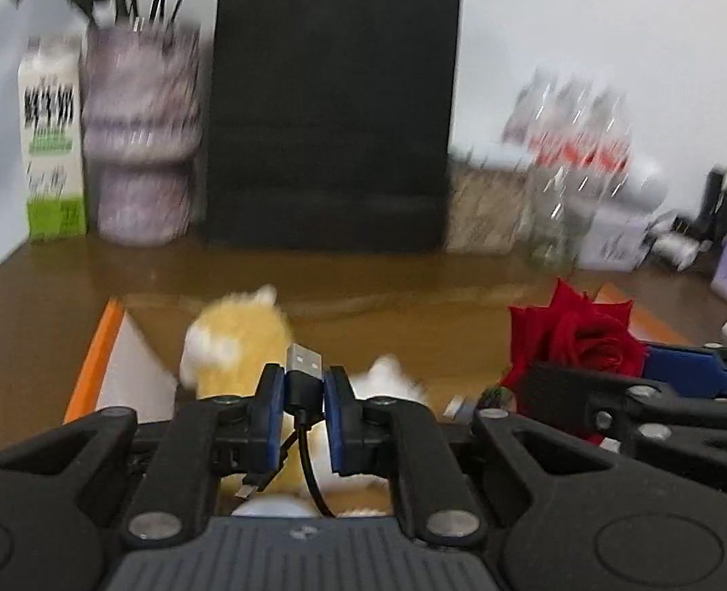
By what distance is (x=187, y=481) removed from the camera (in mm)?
69

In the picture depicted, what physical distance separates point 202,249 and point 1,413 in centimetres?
30.9

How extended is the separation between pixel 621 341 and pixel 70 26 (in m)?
0.66

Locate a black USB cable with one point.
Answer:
(303,375)

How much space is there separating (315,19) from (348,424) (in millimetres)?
468

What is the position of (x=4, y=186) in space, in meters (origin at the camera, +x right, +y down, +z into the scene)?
(-0.492, -0.143, 0.561)

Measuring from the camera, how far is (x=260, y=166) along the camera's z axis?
507 millimetres

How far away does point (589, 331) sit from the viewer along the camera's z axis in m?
0.16

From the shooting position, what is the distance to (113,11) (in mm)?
421

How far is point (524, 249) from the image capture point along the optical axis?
1.997 feet

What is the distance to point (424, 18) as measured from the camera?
1.518 ft

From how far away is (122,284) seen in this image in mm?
437

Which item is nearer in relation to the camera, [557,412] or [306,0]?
[557,412]

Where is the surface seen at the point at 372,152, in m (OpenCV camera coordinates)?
(0.011, -0.149, 0.519)

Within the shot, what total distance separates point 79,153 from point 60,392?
31.9 centimetres

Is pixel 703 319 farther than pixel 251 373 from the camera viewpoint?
Yes

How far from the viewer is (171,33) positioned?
1.409ft

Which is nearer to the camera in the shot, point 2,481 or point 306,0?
point 2,481
